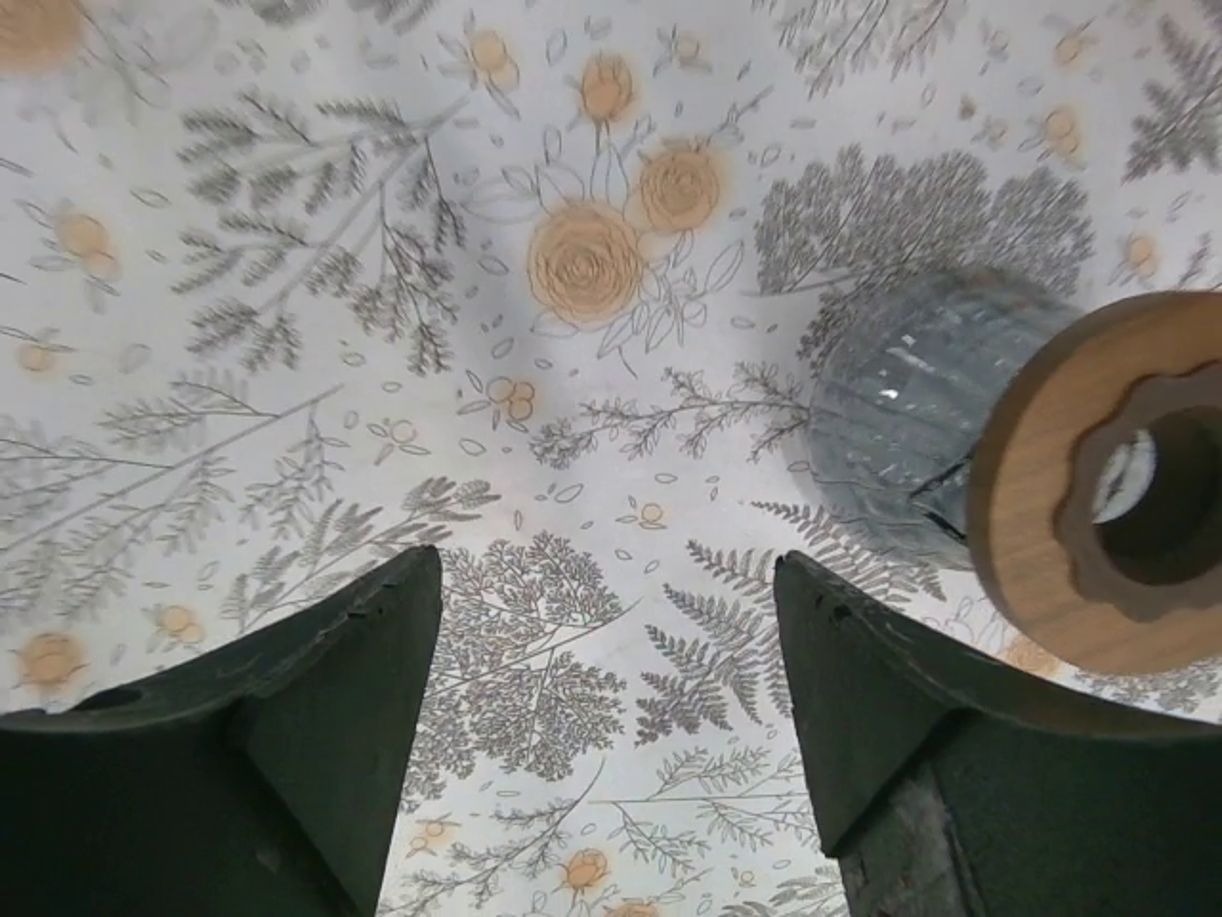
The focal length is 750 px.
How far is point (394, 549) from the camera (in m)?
0.269
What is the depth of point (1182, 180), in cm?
27.7
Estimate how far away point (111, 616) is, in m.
0.260
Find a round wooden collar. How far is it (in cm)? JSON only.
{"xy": [1117, 597], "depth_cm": 18.8}
